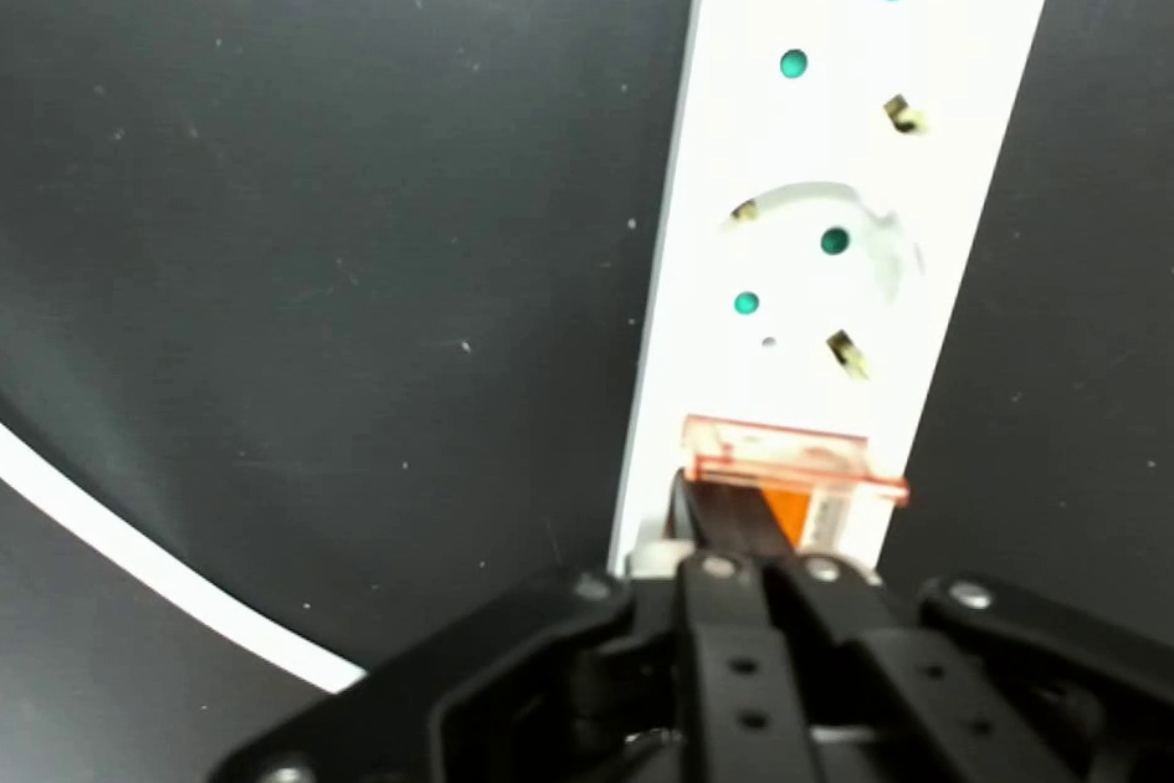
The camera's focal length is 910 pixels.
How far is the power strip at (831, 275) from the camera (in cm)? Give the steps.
Actual size ~ 5.5 cm
Edges: (658, 249), (956, 294)
Size in pixels = sqrt((956 - 658)**2 + (294 - 249)**2) = 301 px
Distance from the camera = focal length * actual size / size in pixels = 910 * 5.5 / 301 = 16.6 cm
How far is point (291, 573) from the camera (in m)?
0.23
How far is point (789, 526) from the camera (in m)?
0.17
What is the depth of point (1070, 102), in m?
0.17
